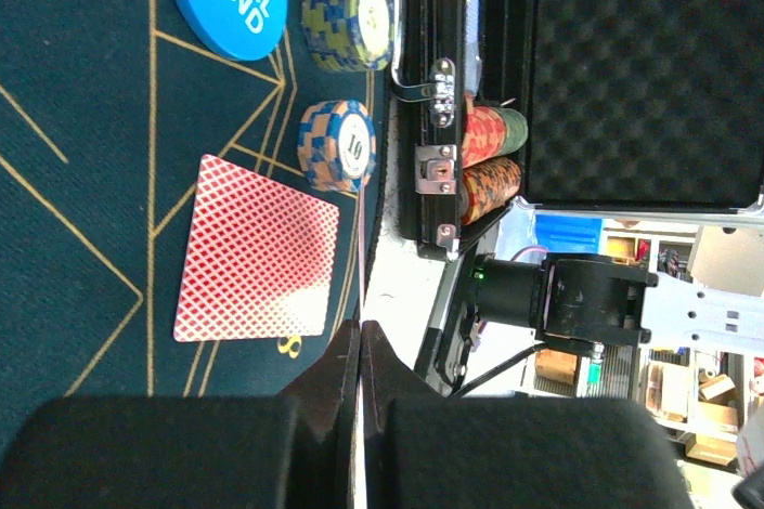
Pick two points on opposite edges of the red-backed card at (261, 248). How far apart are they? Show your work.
Physical span: about 6.2 cm
Opposite edges: (247, 337), (272, 181)
Span in the image = sqrt((272 - 247)^2 + (337 - 181)^2) = 158 px
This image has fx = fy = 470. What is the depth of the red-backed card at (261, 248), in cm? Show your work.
Depth = focal length * physical span / span in the image = 470 * 6.2 / 158 = 18.4 cm
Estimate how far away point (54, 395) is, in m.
0.12
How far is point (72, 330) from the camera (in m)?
0.12
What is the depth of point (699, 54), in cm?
39.4
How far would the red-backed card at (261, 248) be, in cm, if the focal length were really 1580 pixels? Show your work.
Depth = focal length * physical span / span in the image = 1580 * 6.2 / 158 = 62.0 cm
